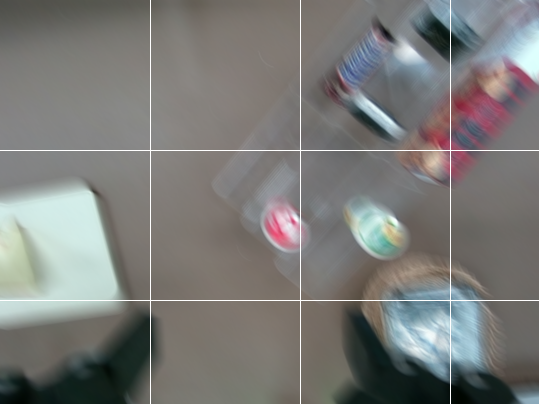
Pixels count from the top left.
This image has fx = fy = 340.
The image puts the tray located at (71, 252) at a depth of 0.655 meters.
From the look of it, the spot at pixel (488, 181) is 0.588 meters from the camera.
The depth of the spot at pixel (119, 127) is 0.602 meters.
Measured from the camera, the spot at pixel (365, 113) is 0.443 meters away.
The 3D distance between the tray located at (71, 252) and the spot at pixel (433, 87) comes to 0.724 meters.
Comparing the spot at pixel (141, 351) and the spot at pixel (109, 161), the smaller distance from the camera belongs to the spot at pixel (141, 351).
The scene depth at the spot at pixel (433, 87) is 0.552 meters.
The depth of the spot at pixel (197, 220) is 0.629 meters.
